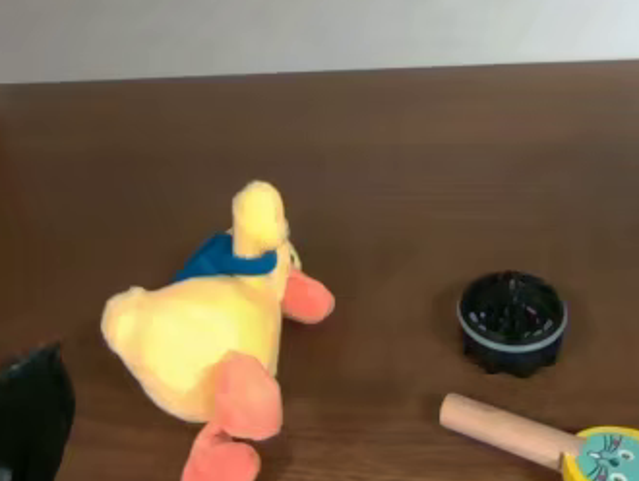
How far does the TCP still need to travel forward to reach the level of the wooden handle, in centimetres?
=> 11.1 centimeters
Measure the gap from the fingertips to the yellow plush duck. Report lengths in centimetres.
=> 19.2 centimeters
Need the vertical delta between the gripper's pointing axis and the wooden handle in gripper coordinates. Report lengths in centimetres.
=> down: 14.5 centimeters
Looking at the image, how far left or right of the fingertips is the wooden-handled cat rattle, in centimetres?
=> right: 9.2 centimeters
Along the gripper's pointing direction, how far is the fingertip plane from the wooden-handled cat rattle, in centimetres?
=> 9.2 centimeters
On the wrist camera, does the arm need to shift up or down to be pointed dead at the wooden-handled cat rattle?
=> down
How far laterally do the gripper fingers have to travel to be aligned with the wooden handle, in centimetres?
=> right: 6.0 centimeters
